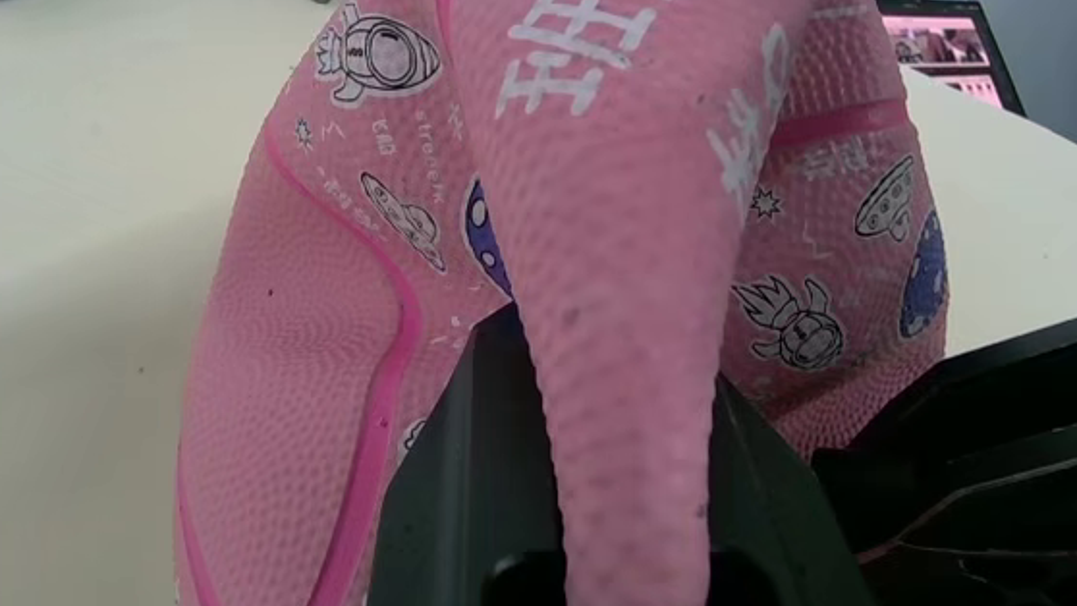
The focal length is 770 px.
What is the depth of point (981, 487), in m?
0.102
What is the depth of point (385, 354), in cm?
12.0
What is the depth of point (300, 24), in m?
0.396
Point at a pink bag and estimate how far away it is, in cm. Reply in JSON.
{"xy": [661, 74], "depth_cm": 6.5}
